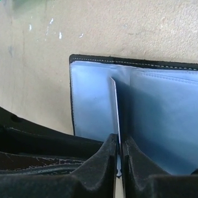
Q1. how far is the thin sleeve page near <114, 101> in front of gripper along the direction its pointing
A1. About 2.9 centimetres.

